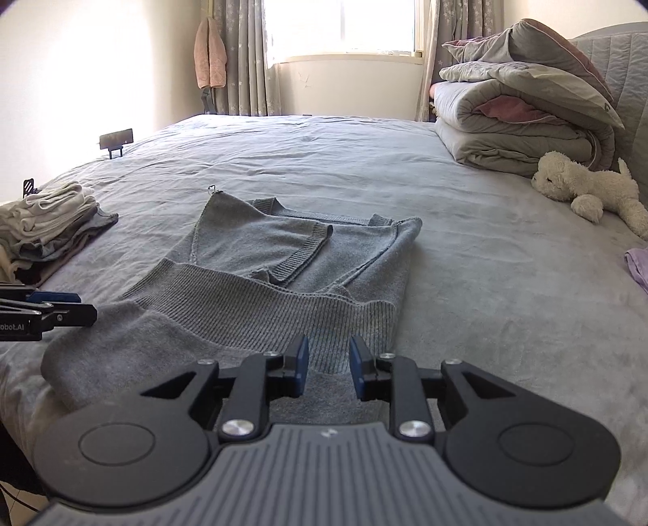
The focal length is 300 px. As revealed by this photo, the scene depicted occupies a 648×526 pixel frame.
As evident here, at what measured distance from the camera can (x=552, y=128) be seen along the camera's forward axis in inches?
22.74

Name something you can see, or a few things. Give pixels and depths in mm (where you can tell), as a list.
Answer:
- white plush toy (587,189)
- grey knit sweater (263,251): 315 mm

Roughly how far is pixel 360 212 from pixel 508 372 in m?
0.311

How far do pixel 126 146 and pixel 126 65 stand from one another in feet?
3.589

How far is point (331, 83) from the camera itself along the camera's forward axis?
230.3 cm

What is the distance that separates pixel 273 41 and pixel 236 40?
344 millimetres

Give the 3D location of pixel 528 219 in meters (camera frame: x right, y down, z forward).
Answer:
(0.346, -0.084, 0.428)

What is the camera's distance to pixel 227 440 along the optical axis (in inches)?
2.09

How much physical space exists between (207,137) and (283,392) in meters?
1.256

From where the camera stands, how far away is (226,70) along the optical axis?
2.223 meters

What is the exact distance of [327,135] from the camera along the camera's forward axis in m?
0.967

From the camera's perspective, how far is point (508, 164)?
2.152 ft

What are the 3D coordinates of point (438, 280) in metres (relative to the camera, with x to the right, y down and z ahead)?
(0.114, 0.013, 0.293)

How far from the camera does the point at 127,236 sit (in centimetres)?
38.5

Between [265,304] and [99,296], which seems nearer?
[265,304]

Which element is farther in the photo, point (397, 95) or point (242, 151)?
point (397, 95)

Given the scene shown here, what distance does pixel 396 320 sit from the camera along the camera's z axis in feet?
0.793

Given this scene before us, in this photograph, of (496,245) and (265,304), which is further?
(496,245)
